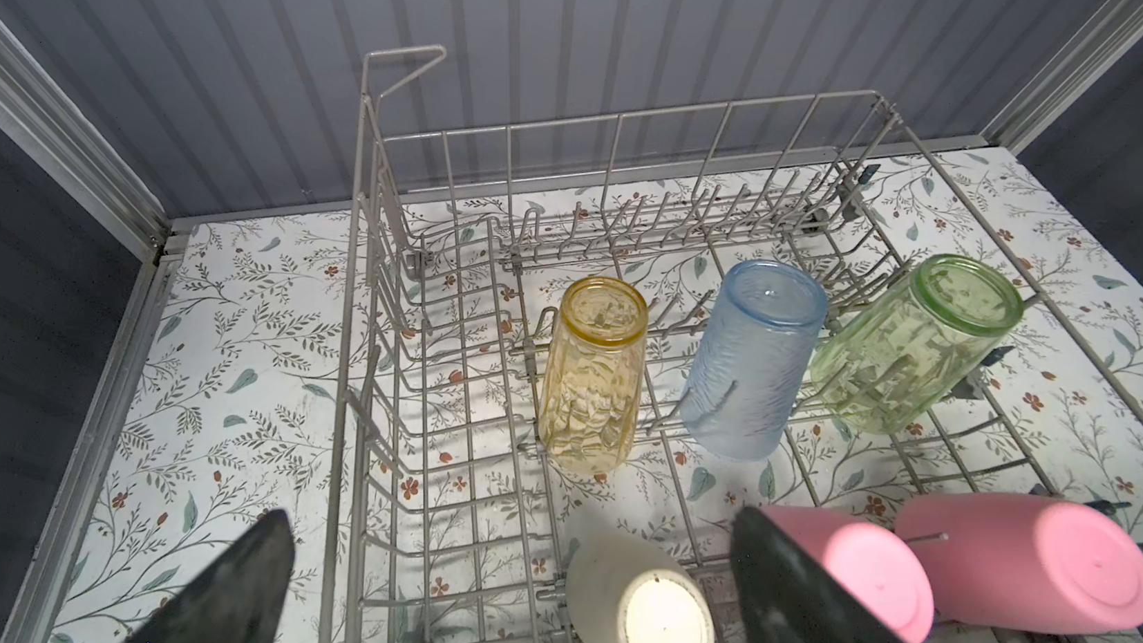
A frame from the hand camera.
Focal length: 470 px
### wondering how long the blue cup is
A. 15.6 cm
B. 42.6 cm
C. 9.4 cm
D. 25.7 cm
A

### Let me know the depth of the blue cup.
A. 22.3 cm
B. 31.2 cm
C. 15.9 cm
B

